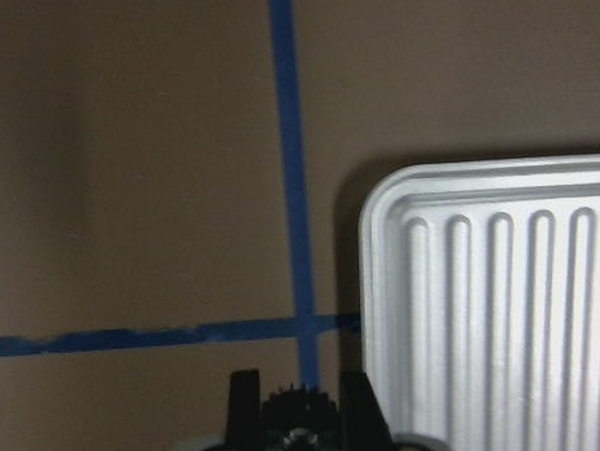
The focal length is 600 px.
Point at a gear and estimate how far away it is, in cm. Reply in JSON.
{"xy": [300, 419], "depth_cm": 13.6}
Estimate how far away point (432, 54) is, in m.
0.27
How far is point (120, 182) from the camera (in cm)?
27.0
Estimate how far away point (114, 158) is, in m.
0.27
